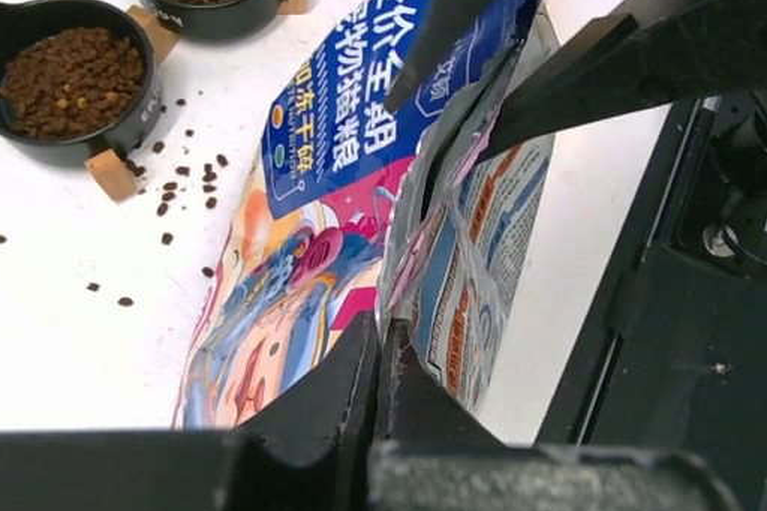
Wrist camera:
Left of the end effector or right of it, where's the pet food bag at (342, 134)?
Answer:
The pet food bag at (342, 134)? left.
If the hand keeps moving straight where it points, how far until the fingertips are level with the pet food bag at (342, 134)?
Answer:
Something like 10.7 cm.
